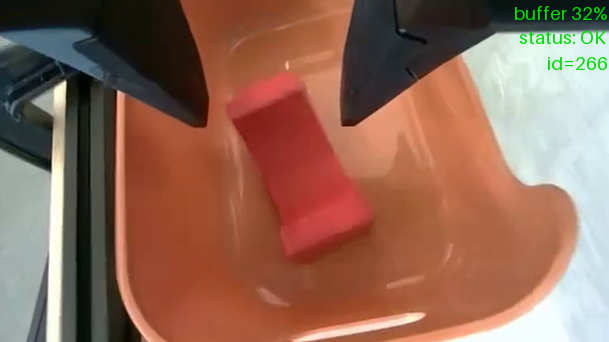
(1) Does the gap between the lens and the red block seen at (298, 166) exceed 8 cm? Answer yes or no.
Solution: yes
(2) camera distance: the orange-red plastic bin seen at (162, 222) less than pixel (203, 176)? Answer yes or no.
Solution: yes
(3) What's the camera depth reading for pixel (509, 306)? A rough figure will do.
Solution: about 8 cm
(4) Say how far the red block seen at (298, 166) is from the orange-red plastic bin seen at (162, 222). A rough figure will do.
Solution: about 5 cm
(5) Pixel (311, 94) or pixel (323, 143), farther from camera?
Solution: pixel (311, 94)
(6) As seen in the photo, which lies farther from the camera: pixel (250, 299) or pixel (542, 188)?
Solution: pixel (250, 299)
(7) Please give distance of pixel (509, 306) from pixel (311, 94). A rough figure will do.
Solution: about 12 cm
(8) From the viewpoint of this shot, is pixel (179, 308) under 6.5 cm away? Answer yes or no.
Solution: no
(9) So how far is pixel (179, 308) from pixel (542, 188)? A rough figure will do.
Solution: about 10 cm
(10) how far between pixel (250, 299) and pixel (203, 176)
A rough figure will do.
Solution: about 5 cm
